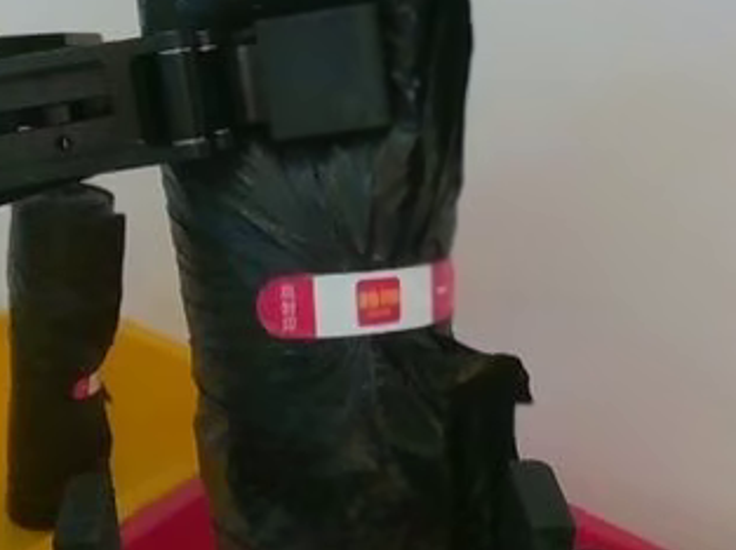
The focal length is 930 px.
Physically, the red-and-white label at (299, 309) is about 3.3 cm in length.
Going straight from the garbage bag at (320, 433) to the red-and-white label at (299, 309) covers 2.2 cm.
